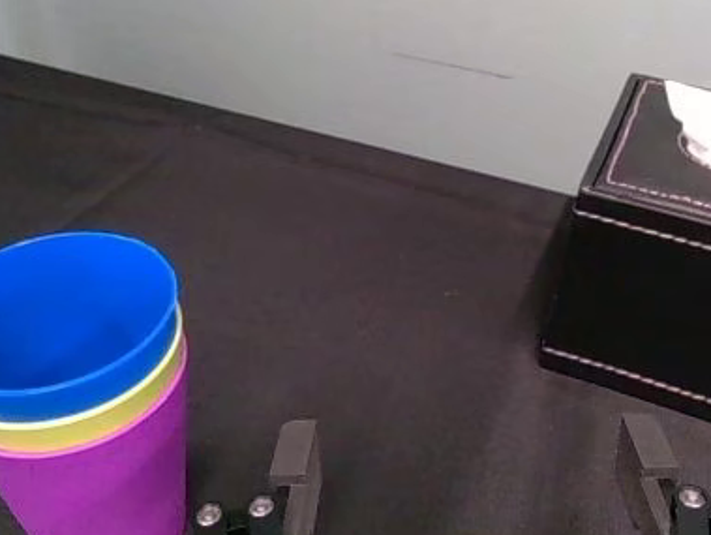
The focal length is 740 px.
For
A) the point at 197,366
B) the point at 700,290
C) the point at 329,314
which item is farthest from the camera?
the point at 329,314

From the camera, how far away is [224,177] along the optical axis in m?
0.451

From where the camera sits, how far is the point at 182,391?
0.225 meters

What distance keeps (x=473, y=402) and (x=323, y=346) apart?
2.86 inches

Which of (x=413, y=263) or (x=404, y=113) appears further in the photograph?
(x=404, y=113)

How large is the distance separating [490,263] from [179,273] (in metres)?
0.159

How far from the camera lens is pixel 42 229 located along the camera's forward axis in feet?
1.332

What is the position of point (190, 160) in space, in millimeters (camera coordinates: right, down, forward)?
(-102, -67, 466)

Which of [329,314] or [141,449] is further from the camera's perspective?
[329,314]

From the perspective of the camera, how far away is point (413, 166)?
1.528 ft

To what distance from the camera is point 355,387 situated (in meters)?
0.321

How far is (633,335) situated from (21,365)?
22.4 cm

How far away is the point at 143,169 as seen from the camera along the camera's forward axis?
0.455 metres

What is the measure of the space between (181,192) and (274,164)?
61mm

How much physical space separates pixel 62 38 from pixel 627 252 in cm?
83.6

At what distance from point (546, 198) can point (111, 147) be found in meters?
0.274

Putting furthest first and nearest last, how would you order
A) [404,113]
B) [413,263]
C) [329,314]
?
1. [404,113]
2. [413,263]
3. [329,314]

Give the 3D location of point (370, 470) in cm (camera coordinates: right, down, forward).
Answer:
(0.6, 7.7, 28.9)

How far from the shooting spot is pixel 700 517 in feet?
0.486

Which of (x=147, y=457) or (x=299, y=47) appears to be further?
(x=299, y=47)

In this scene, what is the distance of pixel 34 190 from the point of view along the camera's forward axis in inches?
17.14

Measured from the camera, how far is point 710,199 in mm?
267

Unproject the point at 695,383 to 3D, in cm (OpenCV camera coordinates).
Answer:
(14.0, 4.8, 29.8)
